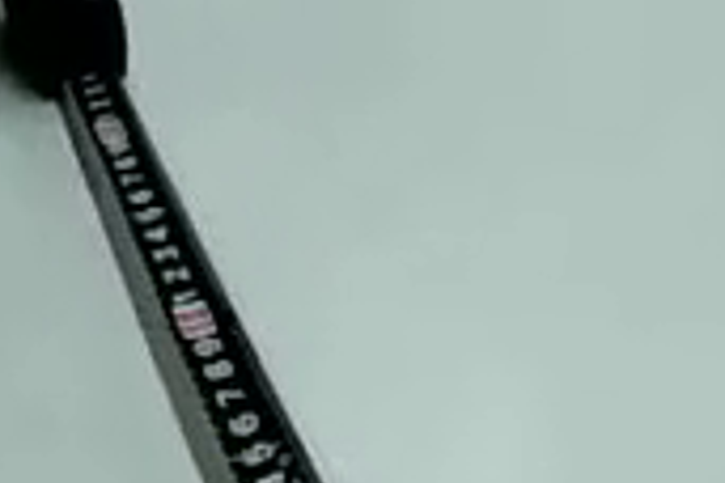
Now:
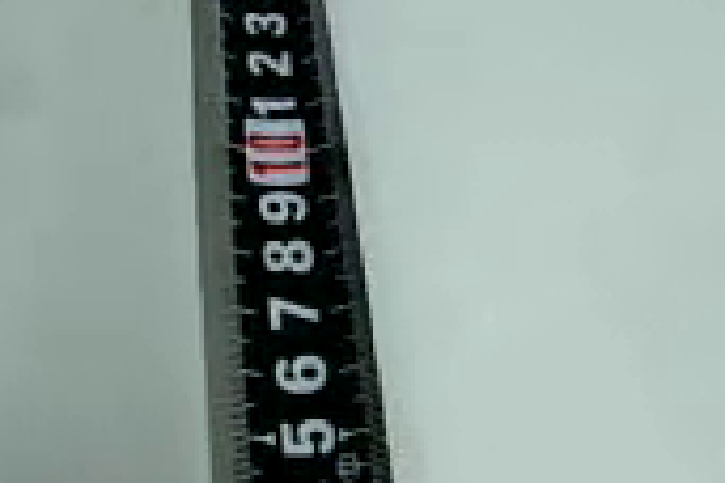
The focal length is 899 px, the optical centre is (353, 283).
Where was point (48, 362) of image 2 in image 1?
[97, 464]
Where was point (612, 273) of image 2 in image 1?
[411, 323]
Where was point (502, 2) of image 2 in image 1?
[303, 193]
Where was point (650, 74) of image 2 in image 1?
[404, 208]
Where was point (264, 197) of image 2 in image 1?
[201, 330]
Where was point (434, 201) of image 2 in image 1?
[296, 315]
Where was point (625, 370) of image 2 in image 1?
[435, 371]
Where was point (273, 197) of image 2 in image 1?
[206, 329]
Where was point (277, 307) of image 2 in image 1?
[228, 379]
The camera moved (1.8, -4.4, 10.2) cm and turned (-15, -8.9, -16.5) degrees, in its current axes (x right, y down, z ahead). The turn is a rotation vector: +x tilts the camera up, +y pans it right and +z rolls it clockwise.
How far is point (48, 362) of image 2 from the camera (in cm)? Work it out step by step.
Same point in image 1: (97, 464)
Lens distortion: too large to triangulate
Depth by eye ≈ 15.1 cm
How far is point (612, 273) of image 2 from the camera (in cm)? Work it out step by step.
Same point in image 1: (411, 323)
Lens distortion: too large to triangulate
Depth by eye ≈ 15.6 cm
